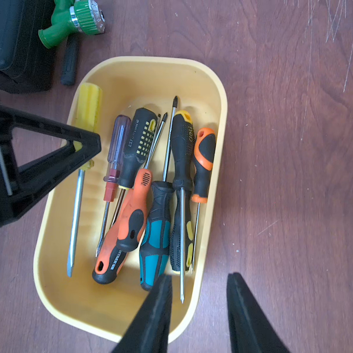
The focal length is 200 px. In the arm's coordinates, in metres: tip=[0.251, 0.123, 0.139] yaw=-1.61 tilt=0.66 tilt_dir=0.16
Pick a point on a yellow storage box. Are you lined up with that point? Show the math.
Yellow storage box: pixel (221, 100)
Where the gripper would land if it went straight down: (220, 244)
Error right in the picture ≈ 0.007 m
Error up in the picture ≈ 0.125 m
Picture right, in the arm's axes = (cos(yaw), sin(yaw)) = (cos(-1.61), sin(-1.61)) = (-0.039, -0.999)
Picture up, in the arm's axes = (-sin(yaw), cos(yaw)) = (0.999, -0.039)
Move = error right × picture right + error up × picture up = 0.007 × (-0.039, -0.999) + 0.125 × (0.999, -0.039) = (0.125, -0.012) m
Target = tip + move = (0.251, 0.123) + (0.125, -0.012) = (0.376, 0.111) m
Distance to move = √(0.125² + (-0.012)²) = 0.126 m
Lined up (within 0.02 m)? 0.126 ≥ 0.02, so no
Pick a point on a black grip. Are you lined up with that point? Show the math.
Black grip: pixel (69, 64)
Where the gripper would land if it went straight down: (220, 244)
Error right in the picture ≈ -0.215 m
Error up in the picture ≈ 0.229 m
Picture right, in the arm's axes = (cos(yaw), sin(yaw)) = (cos(-1.61), sin(-1.61)) = (-0.039, -0.999)
Picture up, in the arm's axes = (-sin(yaw), cos(yaw)) = (0.999, -0.039)
Move = error right × picture right + error up × picture up = -0.215 × (-0.039, -0.999) + 0.229 × (0.999, -0.039) = (0.237, 0.206) m
Target = tip + move = (0.251, 0.123) + (0.237, 0.206) = (0.488, 0.329) m
Distance to move = √(0.237² + 0.206²) = 0.314 m
Lined up (within 0.02 m)? 0.314 ≥ 0.02, so no
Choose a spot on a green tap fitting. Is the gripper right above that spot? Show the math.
Green tap fitting: pixel (74, 18)
Where the gripper would land if it went straight down: (220, 244)
Error right in the picture ≈ -0.193 m
Error up in the picture ≈ 0.275 m
Picture right, in the arm's axes = (cos(yaw), sin(yaw)) = (cos(-1.61), sin(-1.61)) = (-0.039, -0.999)
Picture up, in the arm's axes = (-sin(yaw), cos(yaw)) = (0.999, -0.039)
Move = error right × picture right + error up × picture up = -0.193 × (-0.039, -0.999) + 0.275 × (0.999, -0.039) = (0.282, 0.182) m
Target = tip + move = (0.251, 0.123) + (0.282, 0.182) = (0.533, 0.305) m
Distance to move = √(0.282² + 0.182²) = 0.336 m
Lined up (within 0.02 m)? 0.336 ≥ 0.02, so no
